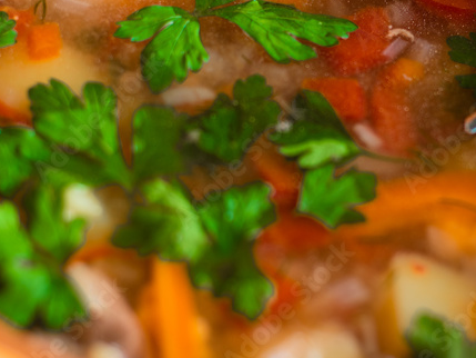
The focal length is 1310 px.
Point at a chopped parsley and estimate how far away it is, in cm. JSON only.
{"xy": [220, 2], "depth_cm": 22.4}
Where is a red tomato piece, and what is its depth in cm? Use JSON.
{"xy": [361, 45], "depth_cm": 22.4}
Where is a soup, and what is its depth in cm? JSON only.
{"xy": [272, 123], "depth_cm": 20.9}
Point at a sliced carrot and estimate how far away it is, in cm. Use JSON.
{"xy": [435, 200], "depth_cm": 20.8}
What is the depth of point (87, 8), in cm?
22.4
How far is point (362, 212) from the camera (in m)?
0.20
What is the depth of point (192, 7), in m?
0.23
